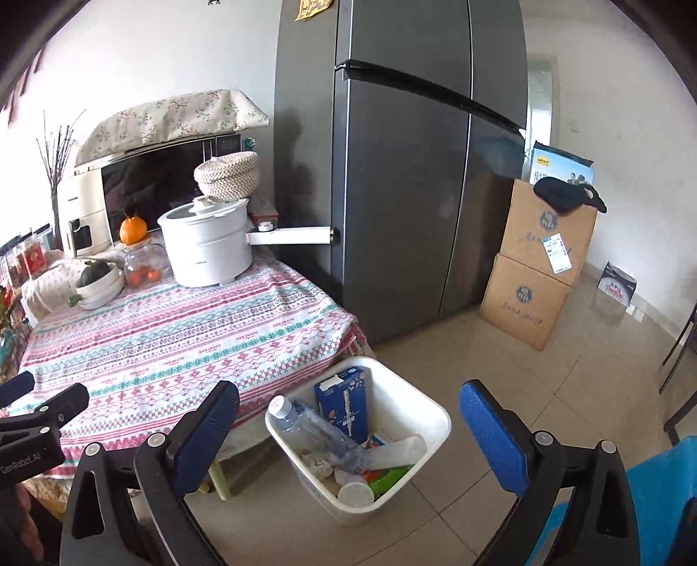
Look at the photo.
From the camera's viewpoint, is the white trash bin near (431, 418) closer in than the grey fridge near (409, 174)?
yes

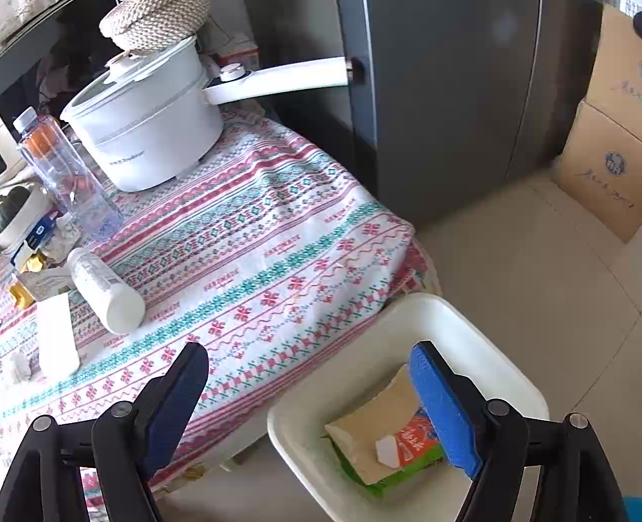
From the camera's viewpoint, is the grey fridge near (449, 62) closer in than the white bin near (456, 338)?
no

